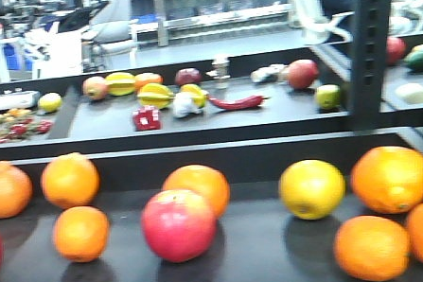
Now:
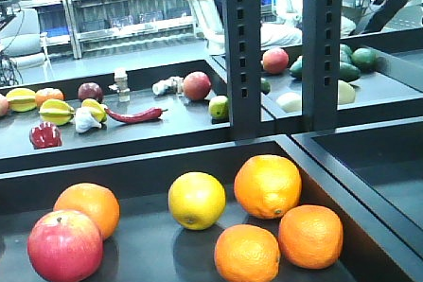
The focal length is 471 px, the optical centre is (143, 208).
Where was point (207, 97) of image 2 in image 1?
[312, 86]
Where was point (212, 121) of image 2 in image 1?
[319, 110]
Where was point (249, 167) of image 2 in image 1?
[371, 158]
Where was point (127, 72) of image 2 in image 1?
[229, 58]
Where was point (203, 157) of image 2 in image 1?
[314, 146]
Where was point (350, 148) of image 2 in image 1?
out of view
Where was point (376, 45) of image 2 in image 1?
out of view
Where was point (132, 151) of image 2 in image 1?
[236, 137]
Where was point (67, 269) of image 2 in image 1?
[180, 246]
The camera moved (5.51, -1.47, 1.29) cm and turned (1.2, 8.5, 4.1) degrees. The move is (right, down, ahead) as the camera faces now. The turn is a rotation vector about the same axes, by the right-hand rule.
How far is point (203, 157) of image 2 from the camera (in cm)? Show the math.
Same point in image 1: (314, 146)
Lens distortion: small
With the camera's turn undone = (314, 146) rotated by (-1.2, -8.5, -4.1) degrees = (234, 149)
Disparity in x = 234 − 203 = 31 px
Pixels from centre = 234 − 143 = 91 px
Depth = (focal length × move right − pixels from centre × move ahead) ÷ disparity = (471 × 5.51 − 91 × 1.29) ÷ 31 = (2595.21 − 117.39) ÷ 31 = 2477.82 ÷ 31 = 79.9 cm
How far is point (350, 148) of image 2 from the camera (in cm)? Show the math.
Same point in image 1: out of view, so can't triangulate
Depth by eye ≈ 79.5 cm
